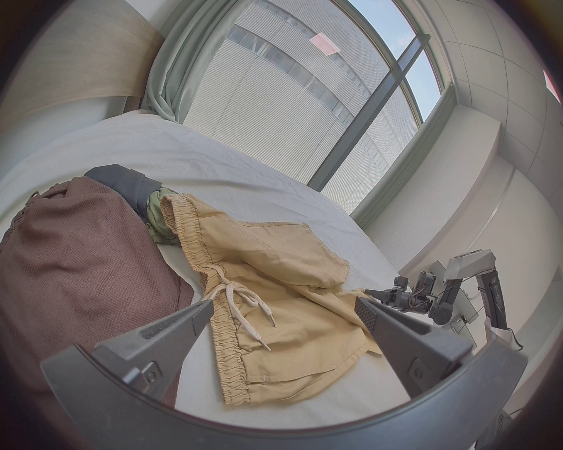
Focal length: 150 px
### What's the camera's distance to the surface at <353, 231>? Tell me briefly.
The camera is 103.1 centimeters from the surface at <353, 231>.

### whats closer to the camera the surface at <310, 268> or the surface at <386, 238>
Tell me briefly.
The nearer one is the surface at <310, 268>.

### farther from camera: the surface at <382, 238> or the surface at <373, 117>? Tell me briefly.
That's the surface at <382, 238>.

